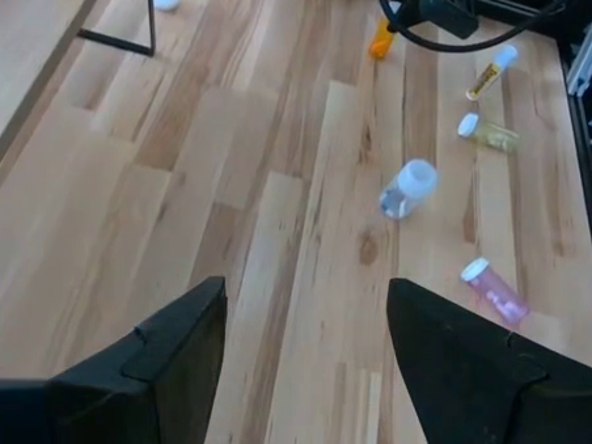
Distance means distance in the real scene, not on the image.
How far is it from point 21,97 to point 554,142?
0.558 m

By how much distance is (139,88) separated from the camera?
43.1 cm

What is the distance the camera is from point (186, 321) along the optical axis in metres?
0.077

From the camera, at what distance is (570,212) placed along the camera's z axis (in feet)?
1.587

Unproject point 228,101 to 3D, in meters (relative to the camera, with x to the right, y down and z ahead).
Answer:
(-0.072, -0.128, 0.449)

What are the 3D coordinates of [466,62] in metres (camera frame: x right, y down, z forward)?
(0.222, -0.208, 0.562)

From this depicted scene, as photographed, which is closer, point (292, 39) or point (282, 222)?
point (282, 222)

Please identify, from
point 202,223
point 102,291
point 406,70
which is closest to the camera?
point 102,291

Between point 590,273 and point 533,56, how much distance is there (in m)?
0.317

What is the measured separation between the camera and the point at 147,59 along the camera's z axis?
0.450 m

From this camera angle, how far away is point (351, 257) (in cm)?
39.8

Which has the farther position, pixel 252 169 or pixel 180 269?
pixel 252 169

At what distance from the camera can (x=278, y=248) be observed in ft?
1.266

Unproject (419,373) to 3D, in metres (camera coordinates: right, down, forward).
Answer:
(0.026, 0.032, 0.089)

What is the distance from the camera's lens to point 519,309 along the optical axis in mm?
402

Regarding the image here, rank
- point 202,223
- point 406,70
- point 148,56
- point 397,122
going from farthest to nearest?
1. point 406,70
2. point 397,122
3. point 148,56
4. point 202,223

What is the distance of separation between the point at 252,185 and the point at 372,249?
0.130m

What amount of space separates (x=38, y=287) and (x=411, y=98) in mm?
435

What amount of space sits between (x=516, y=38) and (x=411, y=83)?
8.25 inches

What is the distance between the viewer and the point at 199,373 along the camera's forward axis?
0.255 ft

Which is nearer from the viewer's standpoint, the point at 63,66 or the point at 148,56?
the point at 63,66

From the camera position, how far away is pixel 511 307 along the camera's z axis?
1.318ft

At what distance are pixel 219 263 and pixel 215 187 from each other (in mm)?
77
